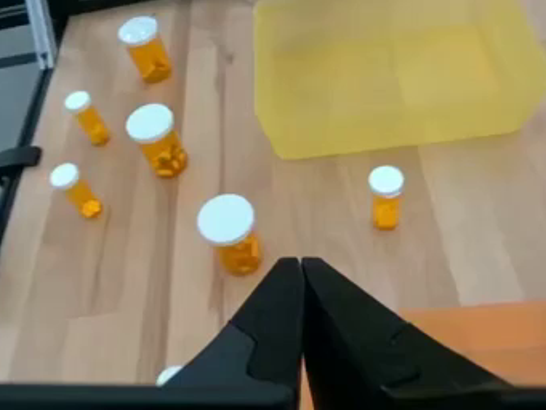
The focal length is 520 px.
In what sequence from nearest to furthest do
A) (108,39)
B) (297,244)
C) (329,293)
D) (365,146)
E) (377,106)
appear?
1. (329,293)
2. (297,244)
3. (365,146)
4. (377,106)
5. (108,39)

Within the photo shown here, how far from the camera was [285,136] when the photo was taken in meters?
0.482

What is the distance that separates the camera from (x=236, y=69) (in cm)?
59.8

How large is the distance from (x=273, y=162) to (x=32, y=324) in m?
0.268

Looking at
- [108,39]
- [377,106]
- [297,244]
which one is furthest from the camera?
[108,39]

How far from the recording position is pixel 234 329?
0.073m

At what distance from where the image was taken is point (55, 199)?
533 mm

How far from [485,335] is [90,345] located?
1.040 feet

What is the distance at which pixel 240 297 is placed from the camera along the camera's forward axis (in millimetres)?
442

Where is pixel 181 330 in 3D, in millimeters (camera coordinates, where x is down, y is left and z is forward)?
(105, 77, 432)

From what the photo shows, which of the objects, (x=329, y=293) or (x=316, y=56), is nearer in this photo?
(x=329, y=293)

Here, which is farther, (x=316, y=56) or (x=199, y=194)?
(x=316, y=56)

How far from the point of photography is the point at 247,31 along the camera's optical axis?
634 mm

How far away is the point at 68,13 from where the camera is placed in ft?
2.334

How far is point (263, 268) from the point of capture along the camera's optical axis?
45.2 cm

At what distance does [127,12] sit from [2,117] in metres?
1.433

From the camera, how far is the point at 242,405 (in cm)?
3.5

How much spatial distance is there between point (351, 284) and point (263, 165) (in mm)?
428

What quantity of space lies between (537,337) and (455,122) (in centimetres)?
19.1

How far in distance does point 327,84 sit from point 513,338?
30.9cm

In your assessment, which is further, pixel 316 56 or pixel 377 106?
pixel 316 56

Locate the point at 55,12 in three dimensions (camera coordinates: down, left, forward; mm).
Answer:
(-266, 301, 688)

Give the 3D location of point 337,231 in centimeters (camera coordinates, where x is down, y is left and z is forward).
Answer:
(2.3, -5.5, 46.1)
